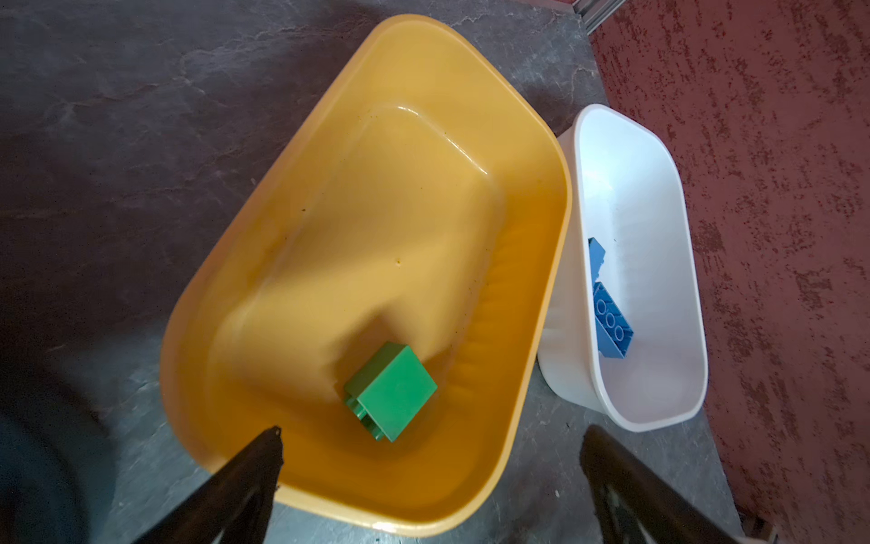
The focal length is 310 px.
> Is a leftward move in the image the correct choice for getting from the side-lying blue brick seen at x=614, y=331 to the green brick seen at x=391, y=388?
yes
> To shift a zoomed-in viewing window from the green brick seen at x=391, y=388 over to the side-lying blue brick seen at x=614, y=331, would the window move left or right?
right
